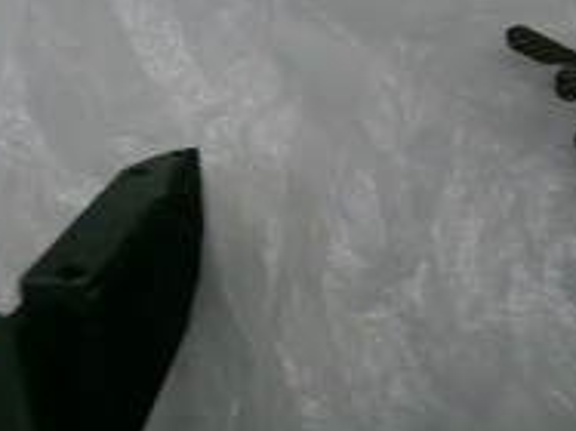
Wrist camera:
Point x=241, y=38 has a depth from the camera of 123 millimetres.
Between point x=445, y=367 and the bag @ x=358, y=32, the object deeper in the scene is the bag @ x=358, y=32.
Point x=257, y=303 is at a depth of 106 millimetres.
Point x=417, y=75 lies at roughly 129 millimetres from the camera.
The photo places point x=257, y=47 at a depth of 121 millimetres.
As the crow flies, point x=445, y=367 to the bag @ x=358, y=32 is 70 millimetres.
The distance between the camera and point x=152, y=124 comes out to 118 millimetres.
